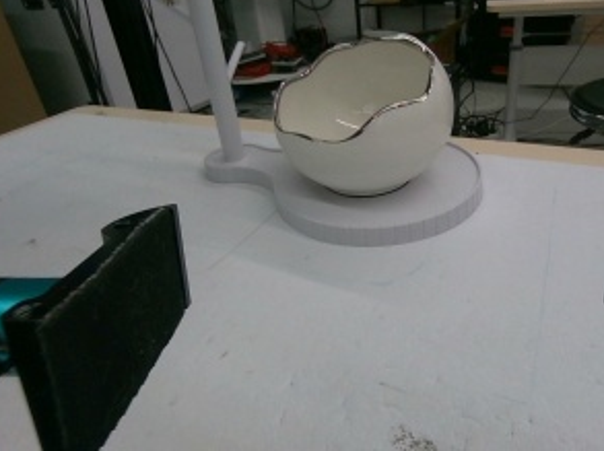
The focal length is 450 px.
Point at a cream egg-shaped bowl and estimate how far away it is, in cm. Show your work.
Location: (355, 145)
Endpoints: (276, 133), (451, 104)
Apparent size = √((451 - 276)² + (133 - 104)²) = 177 px
Physical size ≈ 12.1 cm
Distance from the camera = focal length · physical size / apparent size = 450 · 12.1 / 177 = 30.8 cm
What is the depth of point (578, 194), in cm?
33.8
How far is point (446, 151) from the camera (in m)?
0.39
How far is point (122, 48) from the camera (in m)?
1.24
